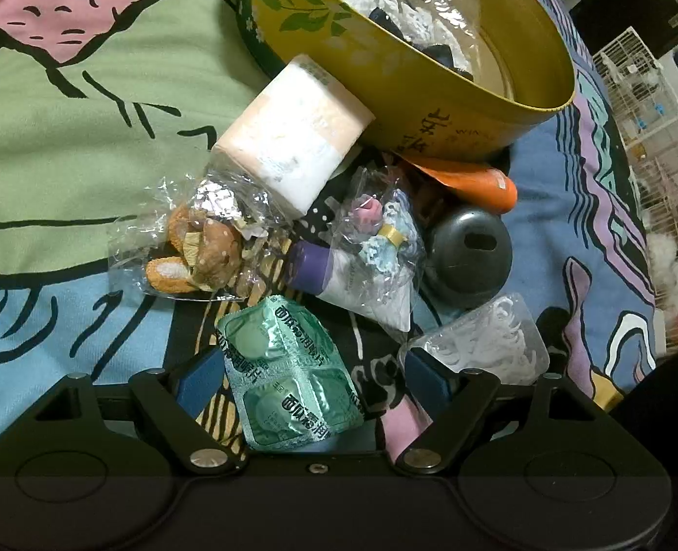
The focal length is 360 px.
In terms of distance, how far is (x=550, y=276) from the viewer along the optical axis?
0.848 feet

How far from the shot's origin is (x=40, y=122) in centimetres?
12.7

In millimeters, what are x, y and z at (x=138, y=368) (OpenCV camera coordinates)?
(-91, 44, 144)

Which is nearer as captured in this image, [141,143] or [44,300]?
[44,300]

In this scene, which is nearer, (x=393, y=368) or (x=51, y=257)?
(x=51, y=257)

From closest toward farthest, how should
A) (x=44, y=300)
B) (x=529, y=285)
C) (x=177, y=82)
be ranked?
(x=44, y=300) < (x=177, y=82) < (x=529, y=285)

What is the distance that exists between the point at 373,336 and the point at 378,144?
11.9 cm

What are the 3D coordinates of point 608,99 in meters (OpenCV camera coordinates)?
(0.471, -0.295, 0.438)

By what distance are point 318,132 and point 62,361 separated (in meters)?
0.17

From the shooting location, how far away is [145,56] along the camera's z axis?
17.2cm

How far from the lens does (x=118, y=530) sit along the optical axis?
0.117 feet

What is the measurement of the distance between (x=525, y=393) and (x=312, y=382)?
9.2cm

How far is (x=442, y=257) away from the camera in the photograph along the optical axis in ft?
0.66

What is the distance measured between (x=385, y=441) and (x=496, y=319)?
0.10 m

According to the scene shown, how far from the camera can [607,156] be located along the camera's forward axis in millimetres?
356

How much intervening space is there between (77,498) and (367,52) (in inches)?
7.83

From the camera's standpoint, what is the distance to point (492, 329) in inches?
7.95

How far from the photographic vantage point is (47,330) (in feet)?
0.43

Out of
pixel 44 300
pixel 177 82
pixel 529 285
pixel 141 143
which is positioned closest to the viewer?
pixel 44 300

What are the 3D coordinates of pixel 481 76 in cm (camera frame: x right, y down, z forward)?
(13.9, -18.8, 29.0)

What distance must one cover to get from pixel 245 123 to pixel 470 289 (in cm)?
15.3

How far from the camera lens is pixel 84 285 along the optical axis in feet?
0.46

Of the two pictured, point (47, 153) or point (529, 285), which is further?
point (529, 285)
